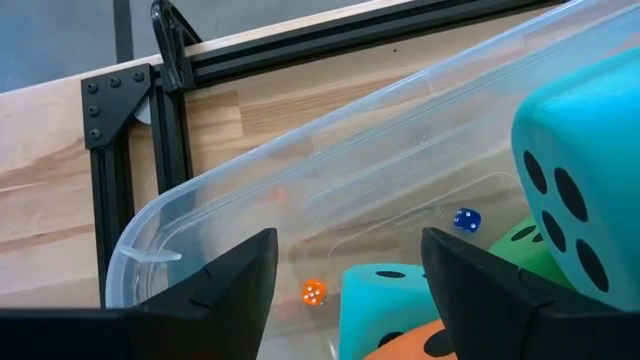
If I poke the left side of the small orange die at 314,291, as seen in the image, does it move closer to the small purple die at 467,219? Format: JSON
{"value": "yes"}
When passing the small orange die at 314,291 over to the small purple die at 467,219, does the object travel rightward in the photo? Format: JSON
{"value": "yes"}
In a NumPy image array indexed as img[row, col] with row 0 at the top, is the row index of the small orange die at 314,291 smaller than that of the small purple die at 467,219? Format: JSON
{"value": "no"}
